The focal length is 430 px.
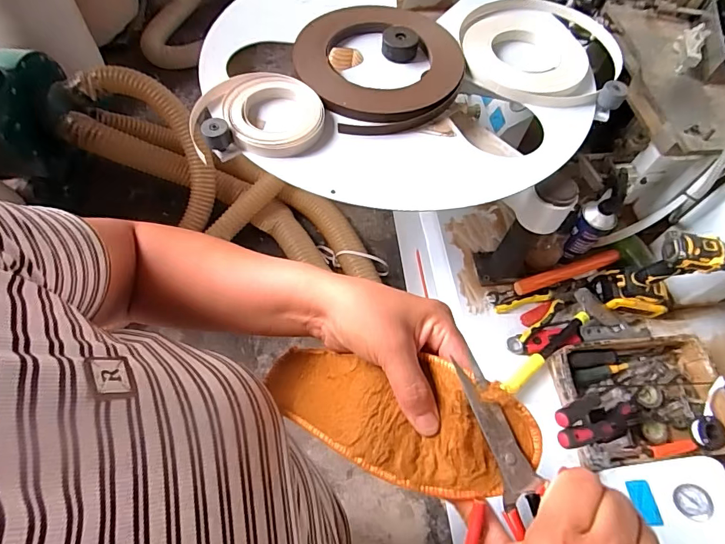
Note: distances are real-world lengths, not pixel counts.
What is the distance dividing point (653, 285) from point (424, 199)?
56.2 cm

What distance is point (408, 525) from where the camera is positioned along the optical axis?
1.346 m

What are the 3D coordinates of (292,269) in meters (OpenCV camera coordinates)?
(-0.056, -0.003, 0.350)

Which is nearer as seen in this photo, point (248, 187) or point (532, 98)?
point (532, 98)

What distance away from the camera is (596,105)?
0.771 meters

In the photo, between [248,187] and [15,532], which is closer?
[15,532]

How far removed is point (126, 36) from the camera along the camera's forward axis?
207.0cm

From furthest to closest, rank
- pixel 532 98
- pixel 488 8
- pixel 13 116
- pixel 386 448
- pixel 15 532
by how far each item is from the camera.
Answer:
pixel 13 116, pixel 488 8, pixel 532 98, pixel 386 448, pixel 15 532

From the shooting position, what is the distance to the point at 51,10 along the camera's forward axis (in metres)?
1.527

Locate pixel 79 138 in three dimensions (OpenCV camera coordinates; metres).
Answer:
(-0.958, -0.454, 1.435)

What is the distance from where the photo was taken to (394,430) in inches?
11.87

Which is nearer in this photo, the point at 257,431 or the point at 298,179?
the point at 257,431

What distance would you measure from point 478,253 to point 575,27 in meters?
0.583

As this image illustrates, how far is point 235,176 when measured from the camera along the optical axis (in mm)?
1712

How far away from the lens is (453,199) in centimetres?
65.3

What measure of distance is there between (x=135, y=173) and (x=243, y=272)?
145.1 centimetres

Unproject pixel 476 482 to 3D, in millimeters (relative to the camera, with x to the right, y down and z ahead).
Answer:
(72, 131, 283)

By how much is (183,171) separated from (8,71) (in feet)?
1.874

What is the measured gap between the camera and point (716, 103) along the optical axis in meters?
0.807

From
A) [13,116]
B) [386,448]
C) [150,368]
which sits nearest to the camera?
[150,368]

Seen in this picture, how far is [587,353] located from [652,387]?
0.460ft

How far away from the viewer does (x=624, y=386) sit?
87.5cm

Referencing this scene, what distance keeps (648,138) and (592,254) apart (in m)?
0.278
